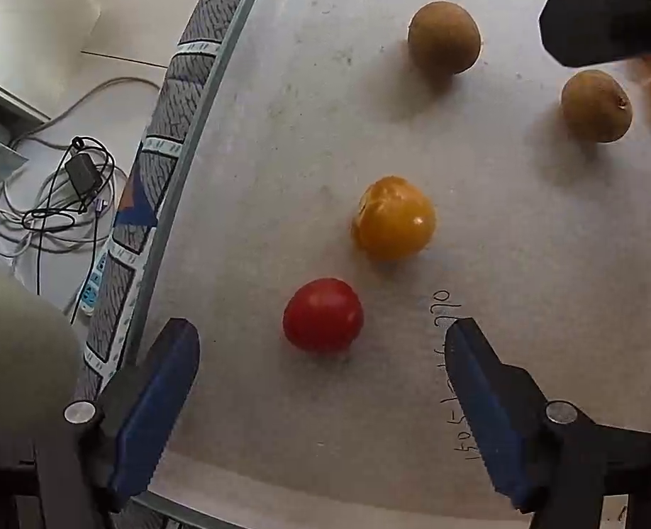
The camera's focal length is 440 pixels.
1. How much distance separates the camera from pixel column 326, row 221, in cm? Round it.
14 cm
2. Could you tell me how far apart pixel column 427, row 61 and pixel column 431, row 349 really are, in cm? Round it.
10 cm
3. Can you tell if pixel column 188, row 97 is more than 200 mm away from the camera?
nope
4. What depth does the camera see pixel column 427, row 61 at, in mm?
130 mm
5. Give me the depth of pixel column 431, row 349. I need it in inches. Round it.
6 in
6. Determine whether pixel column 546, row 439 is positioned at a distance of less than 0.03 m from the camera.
nope
